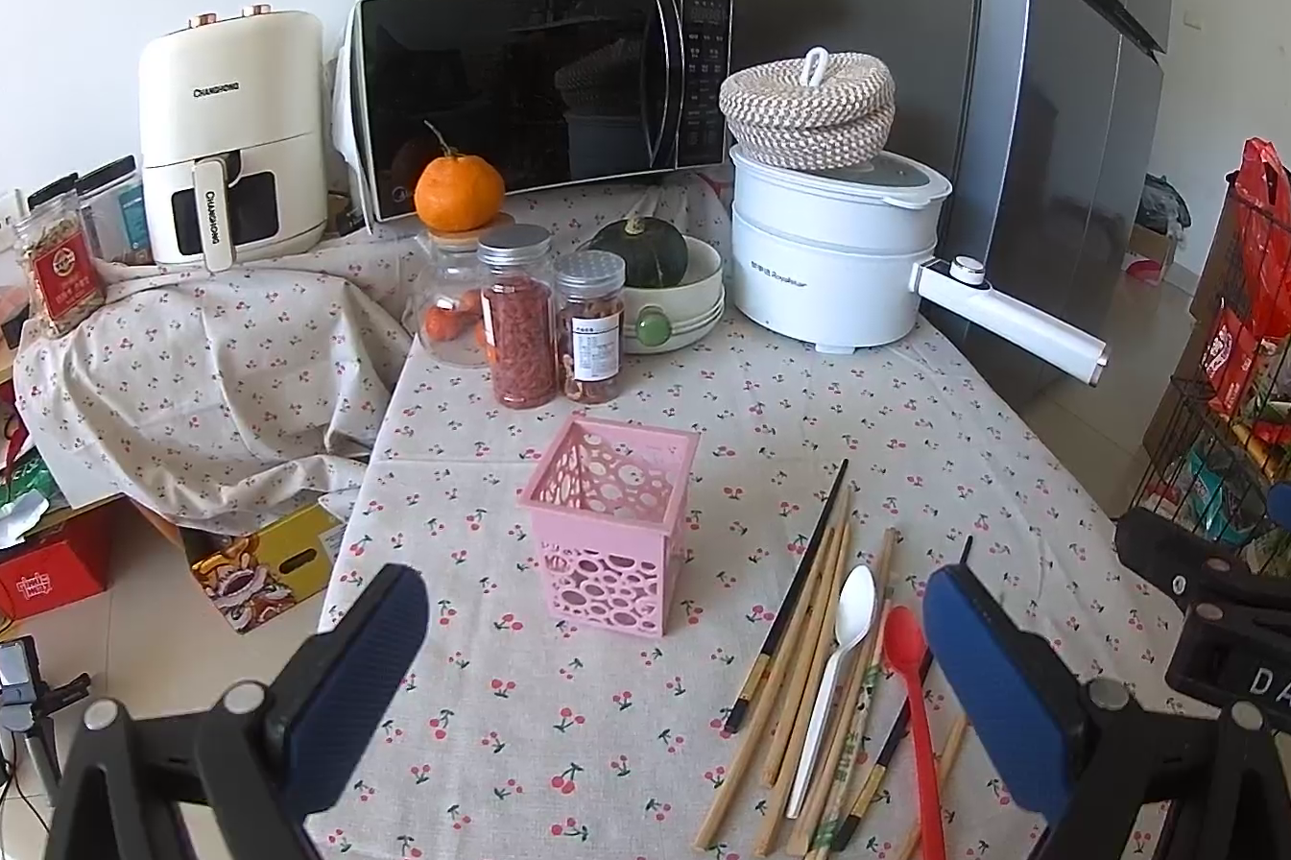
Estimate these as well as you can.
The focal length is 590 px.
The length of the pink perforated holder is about 12 centimetres.
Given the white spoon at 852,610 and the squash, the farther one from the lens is the squash.
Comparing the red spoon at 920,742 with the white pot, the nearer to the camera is the red spoon.
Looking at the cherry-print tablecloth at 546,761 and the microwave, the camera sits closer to the cherry-print tablecloth.
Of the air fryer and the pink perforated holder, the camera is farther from the air fryer.
